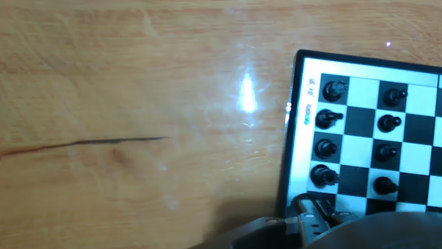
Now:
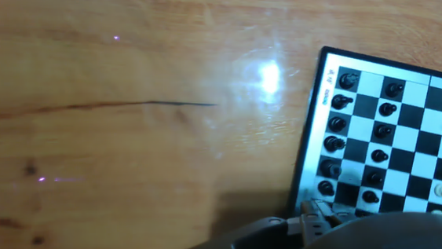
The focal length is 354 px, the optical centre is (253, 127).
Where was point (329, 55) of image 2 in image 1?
[306, 60]
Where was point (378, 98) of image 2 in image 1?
[374, 110]
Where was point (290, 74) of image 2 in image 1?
[260, 89]
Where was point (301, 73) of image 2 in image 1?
[273, 86]
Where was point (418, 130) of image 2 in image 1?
[430, 146]
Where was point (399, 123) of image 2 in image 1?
[405, 140]
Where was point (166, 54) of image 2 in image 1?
[95, 78]
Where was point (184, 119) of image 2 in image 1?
[123, 161]
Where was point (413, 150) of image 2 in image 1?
[427, 173]
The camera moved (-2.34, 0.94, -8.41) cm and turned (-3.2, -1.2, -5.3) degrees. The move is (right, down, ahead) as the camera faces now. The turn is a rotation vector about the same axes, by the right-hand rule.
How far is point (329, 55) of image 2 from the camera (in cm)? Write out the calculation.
Match in image 1: (306, 60)
Lens distortion: small
Corrected for the turn = (306, 60) rotated by (3.2, 1.2, 5.3) degrees = (321, 45)
Disparity in y = 45 - 55 = -10 px
Pixels from centre = 45 - 127 = -82 px
Depth = (focal length * move down - pixels from centre * move ahead) / disparity = (354 * 0.94 - (-82) * (-8.41)) / (-10) = (332.76 - 689.62) / (-10) = -356.86 / (-10) = 35.7 cm
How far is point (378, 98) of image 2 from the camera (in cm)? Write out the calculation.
Match in image 1: (374, 110)
Lens distortion: small
Corrected for the turn = (374, 110) rotated by (3.2, 1.2, 5.3) degrees = (385, 102)
Disparity in x = 385 - 378 = 7 px, too small to triangulate
Depth ~ 35.2 cm
